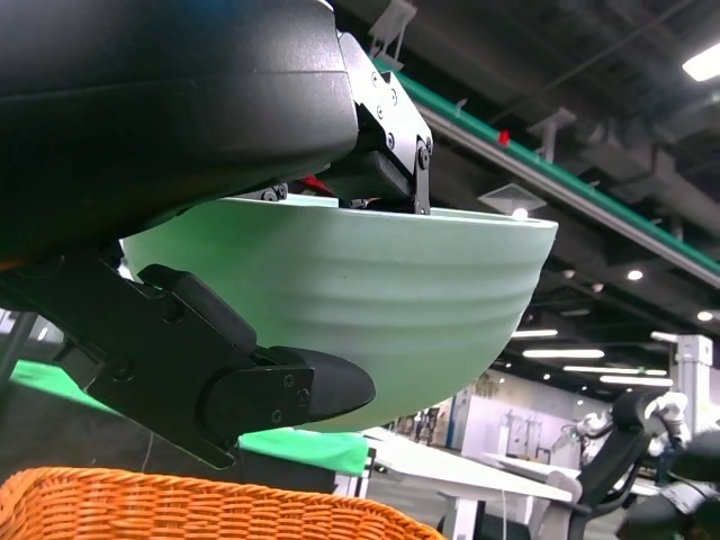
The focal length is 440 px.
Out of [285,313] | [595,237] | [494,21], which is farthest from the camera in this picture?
[595,237]

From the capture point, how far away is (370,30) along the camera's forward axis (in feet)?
10.613

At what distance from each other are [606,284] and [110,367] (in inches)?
227.19

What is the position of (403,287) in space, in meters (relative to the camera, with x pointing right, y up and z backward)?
(0.008, -0.004, -0.100)

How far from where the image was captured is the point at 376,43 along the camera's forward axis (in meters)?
3.305

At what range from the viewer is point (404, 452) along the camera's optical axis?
4.201 feet

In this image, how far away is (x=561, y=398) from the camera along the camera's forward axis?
5971mm

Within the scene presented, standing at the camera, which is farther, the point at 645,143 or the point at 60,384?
the point at 645,143

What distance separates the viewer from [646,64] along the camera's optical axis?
317.0 centimetres

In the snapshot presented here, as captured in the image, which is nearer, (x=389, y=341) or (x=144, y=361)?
(x=144, y=361)

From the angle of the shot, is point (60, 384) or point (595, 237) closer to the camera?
point (60, 384)

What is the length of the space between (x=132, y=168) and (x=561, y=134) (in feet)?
14.324

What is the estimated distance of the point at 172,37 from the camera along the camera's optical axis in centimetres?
5.3

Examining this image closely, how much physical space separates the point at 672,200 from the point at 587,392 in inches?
124.06

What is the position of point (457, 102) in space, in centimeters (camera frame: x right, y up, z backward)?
(77.0, 143.8, -375.2)

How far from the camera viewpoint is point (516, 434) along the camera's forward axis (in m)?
5.569

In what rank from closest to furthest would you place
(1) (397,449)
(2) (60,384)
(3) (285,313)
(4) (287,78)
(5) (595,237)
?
(4) (287,78) → (3) (285,313) → (2) (60,384) → (1) (397,449) → (5) (595,237)

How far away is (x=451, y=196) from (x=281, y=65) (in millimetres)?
4398

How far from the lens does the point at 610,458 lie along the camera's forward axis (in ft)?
5.505

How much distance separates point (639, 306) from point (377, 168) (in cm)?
652.4

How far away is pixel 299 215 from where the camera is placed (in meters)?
0.093

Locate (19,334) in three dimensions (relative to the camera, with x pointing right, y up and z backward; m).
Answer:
(-0.537, -0.098, -0.671)
